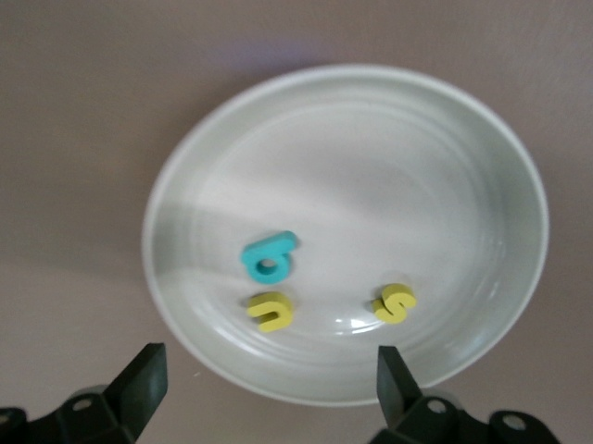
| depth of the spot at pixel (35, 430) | 10 cm |
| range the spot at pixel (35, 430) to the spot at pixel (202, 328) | 11 cm |
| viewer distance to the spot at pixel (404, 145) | 17 cm |
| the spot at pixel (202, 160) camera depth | 17 cm |
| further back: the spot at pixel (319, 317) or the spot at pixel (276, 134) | the spot at pixel (319, 317) |
